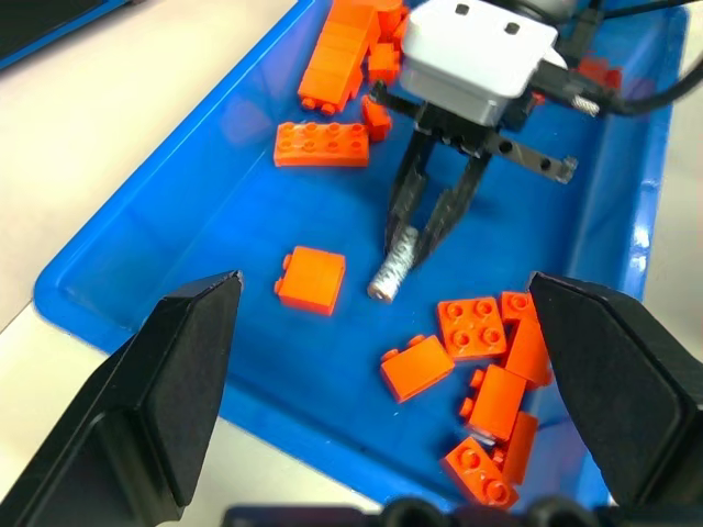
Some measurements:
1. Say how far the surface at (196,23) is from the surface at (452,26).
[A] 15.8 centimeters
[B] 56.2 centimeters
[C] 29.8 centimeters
[C] 29.8 centimeters
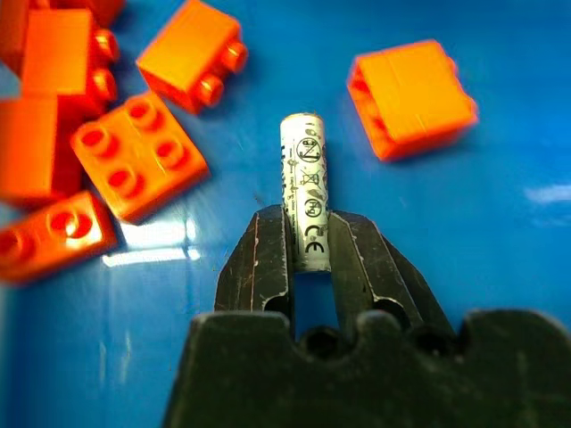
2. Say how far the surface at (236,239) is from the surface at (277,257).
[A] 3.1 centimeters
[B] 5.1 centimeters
[A] 3.1 centimeters
